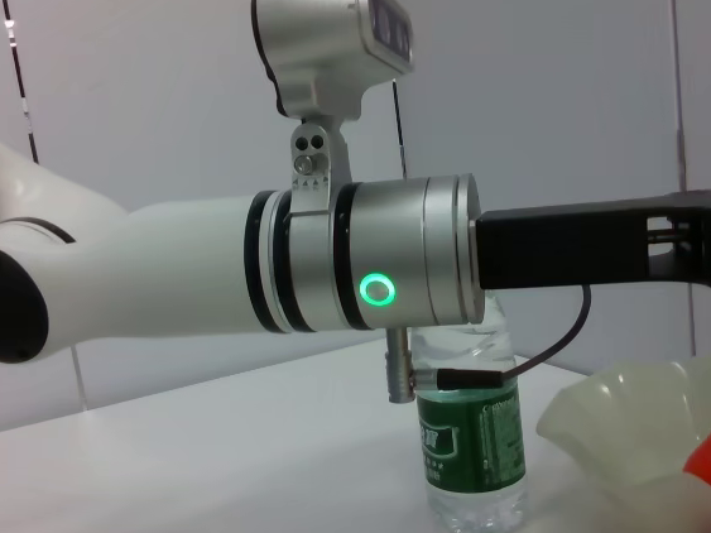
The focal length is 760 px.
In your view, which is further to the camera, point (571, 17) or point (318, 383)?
point (318, 383)

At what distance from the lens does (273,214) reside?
1.108ft

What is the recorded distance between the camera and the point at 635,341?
2.094 ft

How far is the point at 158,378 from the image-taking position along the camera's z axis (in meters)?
0.833

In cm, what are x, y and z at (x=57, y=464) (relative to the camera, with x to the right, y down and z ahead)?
(-24.9, 16.5, 64.3)

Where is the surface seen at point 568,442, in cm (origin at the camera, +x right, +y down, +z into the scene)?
(12.2, 10.1, 43.9)

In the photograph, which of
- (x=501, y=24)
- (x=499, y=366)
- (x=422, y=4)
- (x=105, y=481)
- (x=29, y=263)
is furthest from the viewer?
(x=422, y=4)

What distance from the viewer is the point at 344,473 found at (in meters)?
0.551

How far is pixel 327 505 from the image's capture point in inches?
19.80

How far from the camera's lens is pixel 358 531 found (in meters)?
0.464

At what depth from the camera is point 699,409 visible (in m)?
0.506

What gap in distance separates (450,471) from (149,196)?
1.662 ft

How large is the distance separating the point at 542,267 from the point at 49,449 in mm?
534

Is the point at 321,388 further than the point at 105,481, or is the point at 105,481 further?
the point at 321,388

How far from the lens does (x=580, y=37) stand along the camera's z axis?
24.89 inches

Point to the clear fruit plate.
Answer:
(629,409)

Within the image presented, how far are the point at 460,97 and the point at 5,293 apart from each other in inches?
21.90

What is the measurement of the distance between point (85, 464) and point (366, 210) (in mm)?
426
